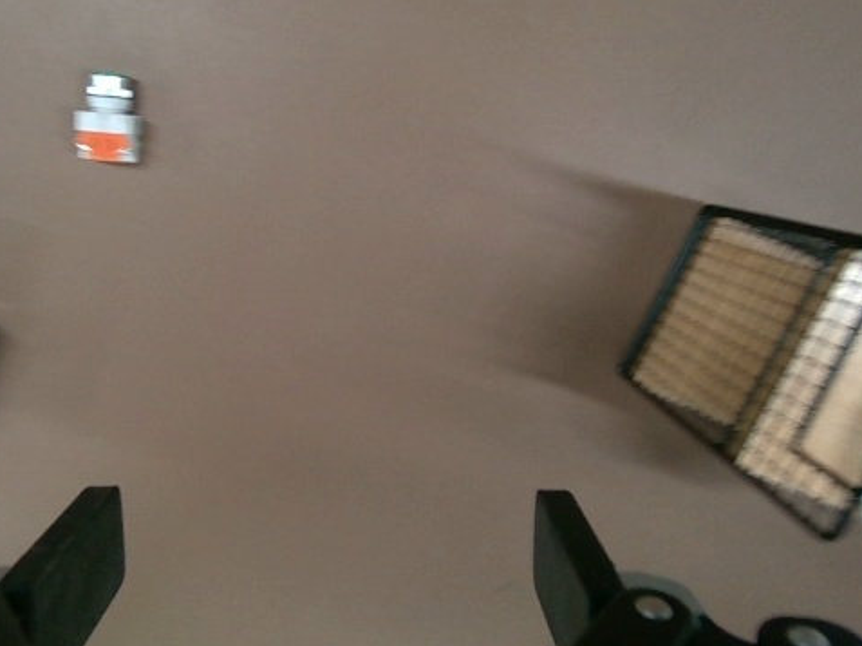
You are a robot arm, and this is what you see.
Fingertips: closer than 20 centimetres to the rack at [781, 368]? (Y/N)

N.

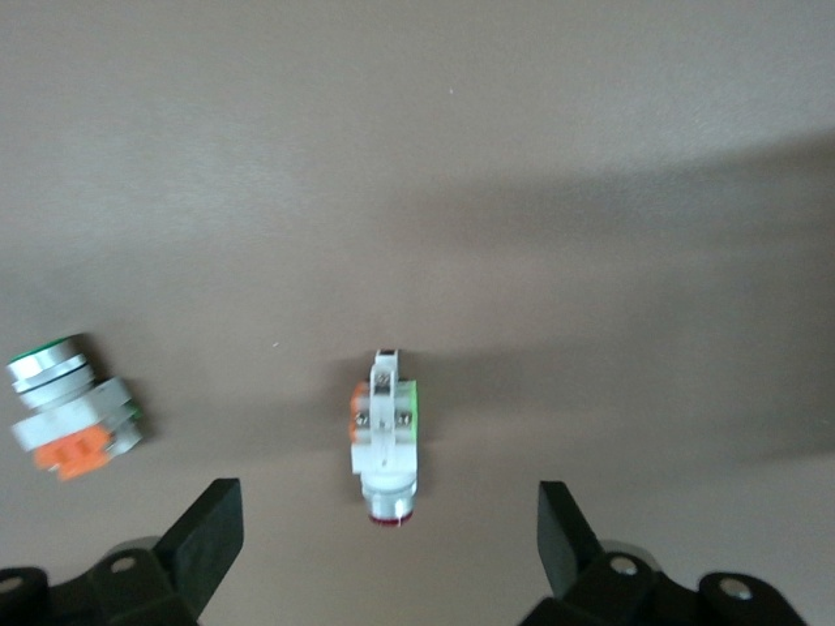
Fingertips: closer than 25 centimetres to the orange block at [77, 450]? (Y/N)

Y.

